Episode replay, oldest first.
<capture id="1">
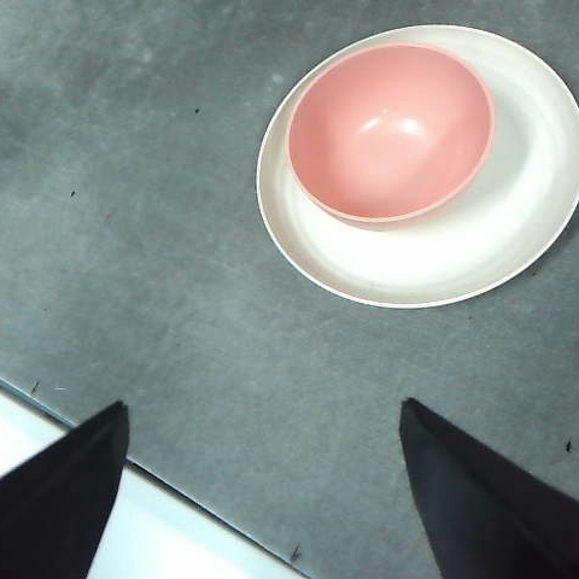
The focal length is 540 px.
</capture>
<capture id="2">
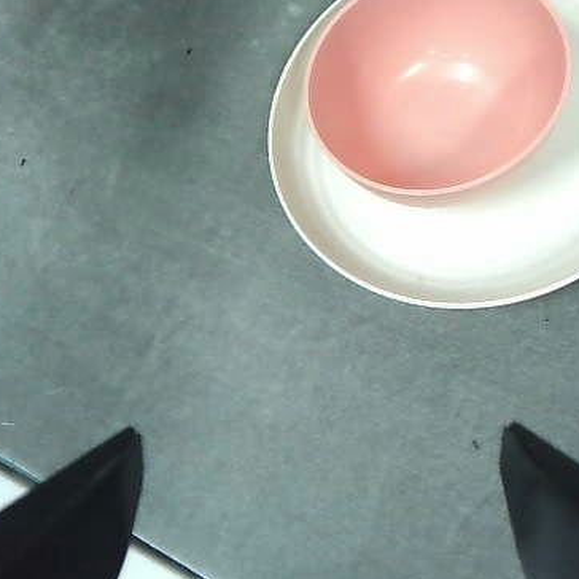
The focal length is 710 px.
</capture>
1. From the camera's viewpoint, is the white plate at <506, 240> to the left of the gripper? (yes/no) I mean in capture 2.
No
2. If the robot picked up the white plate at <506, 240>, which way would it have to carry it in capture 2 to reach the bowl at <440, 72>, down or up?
Up
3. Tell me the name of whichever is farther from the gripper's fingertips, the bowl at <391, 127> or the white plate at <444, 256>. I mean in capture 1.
The bowl
